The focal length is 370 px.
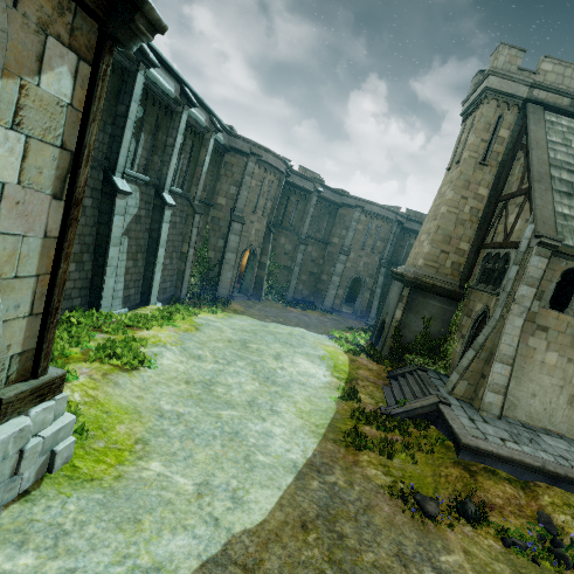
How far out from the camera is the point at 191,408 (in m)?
10.3

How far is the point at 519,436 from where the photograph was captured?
11748 millimetres

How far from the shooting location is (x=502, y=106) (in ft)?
59.5

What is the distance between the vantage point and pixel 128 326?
1405cm

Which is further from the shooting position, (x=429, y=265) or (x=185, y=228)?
(x=185, y=228)

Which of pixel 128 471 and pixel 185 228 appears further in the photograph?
pixel 185 228

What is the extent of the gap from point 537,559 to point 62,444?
10030 mm

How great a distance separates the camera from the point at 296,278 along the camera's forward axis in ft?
106

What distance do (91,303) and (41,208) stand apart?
32.3 ft

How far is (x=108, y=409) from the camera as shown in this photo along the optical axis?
903 cm

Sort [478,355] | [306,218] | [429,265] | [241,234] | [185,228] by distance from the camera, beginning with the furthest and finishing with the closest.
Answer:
1. [306,218]
2. [241,234]
3. [185,228]
4. [429,265]
5. [478,355]

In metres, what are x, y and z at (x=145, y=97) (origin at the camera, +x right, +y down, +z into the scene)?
(-5.29, -7.12, 14.97)

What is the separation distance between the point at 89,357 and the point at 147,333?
3321 millimetres

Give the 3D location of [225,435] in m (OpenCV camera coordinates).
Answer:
(-1.54, 3.78, 9.47)

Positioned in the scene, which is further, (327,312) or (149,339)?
(327,312)

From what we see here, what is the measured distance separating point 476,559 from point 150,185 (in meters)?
17.0

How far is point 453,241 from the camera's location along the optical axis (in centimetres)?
1877

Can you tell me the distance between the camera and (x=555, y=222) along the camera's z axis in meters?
13.3

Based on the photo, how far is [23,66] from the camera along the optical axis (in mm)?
4605

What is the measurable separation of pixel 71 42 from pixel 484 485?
12671 millimetres

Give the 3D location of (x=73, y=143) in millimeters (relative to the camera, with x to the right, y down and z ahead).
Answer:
(-2990, -2008, 5626)

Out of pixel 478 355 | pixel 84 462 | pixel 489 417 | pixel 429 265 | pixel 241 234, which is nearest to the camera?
pixel 84 462

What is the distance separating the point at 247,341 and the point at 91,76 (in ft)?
39.5
